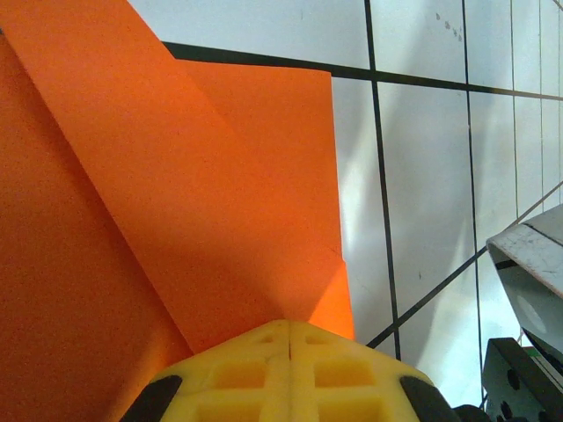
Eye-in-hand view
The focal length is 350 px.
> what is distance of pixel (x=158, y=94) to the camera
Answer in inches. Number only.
2.8
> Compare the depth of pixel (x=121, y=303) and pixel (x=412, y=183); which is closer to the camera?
pixel (x=121, y=303)
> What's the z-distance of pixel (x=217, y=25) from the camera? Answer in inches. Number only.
3.2
